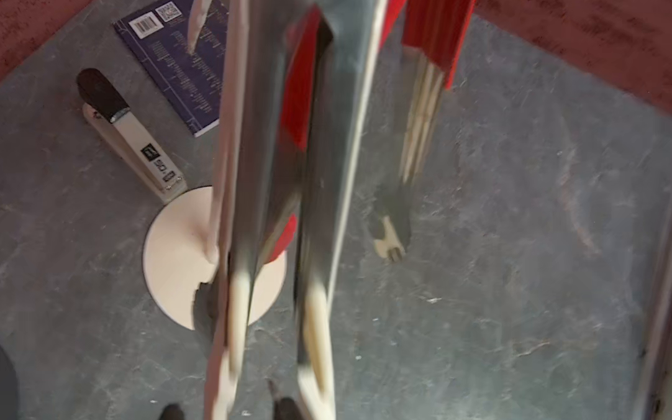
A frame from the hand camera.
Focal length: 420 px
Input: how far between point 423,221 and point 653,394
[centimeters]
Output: 24.9 cm
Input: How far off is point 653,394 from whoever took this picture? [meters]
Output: 0.492 m
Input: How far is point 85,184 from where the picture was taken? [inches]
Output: 15.2 in
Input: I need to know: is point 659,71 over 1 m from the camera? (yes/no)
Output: No
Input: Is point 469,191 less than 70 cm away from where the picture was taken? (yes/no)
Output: Yes
